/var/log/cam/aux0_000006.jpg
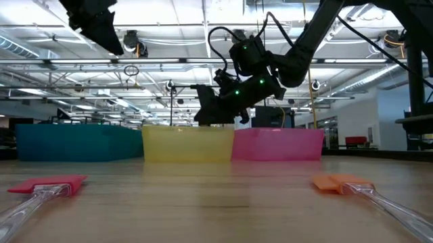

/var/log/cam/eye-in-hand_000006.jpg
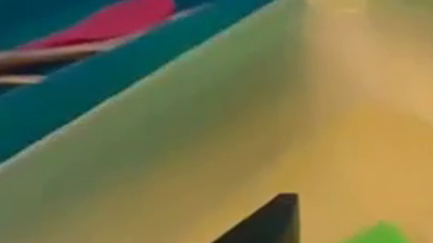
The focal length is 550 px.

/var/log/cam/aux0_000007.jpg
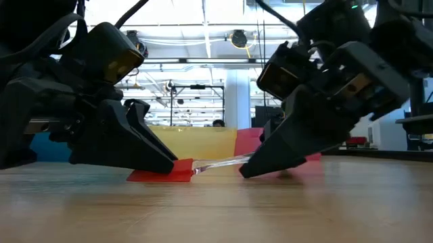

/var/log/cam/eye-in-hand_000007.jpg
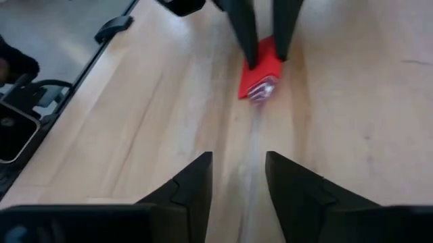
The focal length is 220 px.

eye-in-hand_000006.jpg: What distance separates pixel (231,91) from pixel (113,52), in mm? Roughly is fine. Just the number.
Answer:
50
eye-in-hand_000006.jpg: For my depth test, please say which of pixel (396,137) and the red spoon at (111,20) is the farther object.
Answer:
red spoon at (111,20)
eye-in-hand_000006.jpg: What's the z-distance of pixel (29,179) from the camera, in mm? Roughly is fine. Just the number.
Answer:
192
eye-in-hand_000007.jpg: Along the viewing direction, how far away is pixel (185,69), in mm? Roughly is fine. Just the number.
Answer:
163
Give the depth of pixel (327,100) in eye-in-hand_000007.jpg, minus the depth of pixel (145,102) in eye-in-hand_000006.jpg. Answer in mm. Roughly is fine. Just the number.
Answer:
-96
